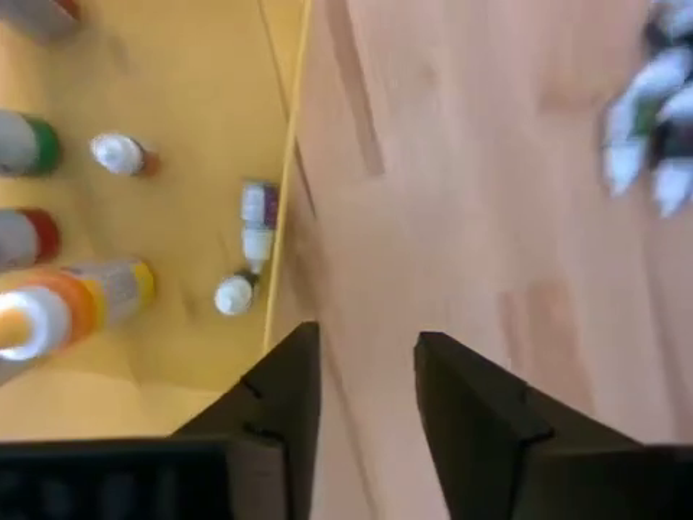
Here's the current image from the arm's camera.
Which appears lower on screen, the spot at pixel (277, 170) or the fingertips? the fingertips
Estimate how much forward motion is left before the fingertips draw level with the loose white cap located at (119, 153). about 12.8 centimetres
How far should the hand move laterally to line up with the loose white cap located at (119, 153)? 11.1 centimetres to the left
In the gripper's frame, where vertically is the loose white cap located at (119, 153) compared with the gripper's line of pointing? 2.9 centimetres up
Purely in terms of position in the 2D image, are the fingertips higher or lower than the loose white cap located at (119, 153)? lower
